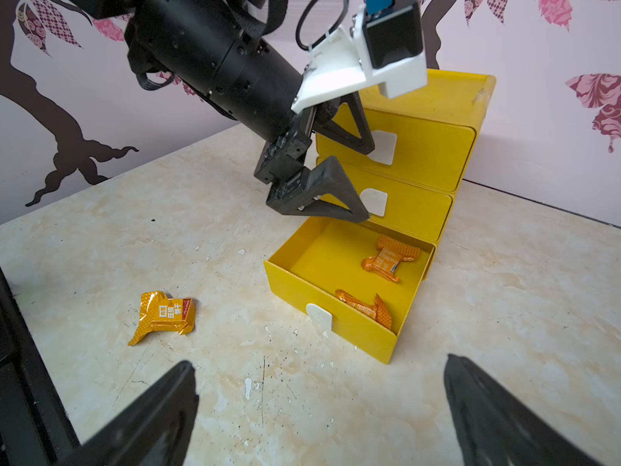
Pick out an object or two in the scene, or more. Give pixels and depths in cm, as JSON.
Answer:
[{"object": "white tab handles", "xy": [386, 146], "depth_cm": 29.8}, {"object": "counter", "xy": [523, 322], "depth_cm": 33.9}]

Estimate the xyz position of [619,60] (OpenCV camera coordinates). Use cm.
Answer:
(50.3, -26.0, 39.1)

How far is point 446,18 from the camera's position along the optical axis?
505 mm

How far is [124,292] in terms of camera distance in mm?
409

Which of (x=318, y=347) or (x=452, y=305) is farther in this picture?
(x=452, y=305)

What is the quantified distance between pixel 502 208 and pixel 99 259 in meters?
0.749

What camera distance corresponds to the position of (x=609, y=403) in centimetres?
27.2

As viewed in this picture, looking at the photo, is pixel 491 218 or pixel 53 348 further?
pixel 491 218

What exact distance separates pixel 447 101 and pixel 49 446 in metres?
0.560

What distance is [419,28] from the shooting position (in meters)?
0.146

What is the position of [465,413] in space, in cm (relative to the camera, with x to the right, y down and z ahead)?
(5.0, 5.4, 8.3)

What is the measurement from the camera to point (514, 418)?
66 millimetres

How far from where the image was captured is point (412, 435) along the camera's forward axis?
10.48 inches

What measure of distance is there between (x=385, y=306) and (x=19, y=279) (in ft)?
1.863

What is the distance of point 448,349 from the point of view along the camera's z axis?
323 mm

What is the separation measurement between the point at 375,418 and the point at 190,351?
0.232 meters

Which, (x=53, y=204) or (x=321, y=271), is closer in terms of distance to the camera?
(x=321, y=271)

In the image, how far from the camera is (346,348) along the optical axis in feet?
1.092
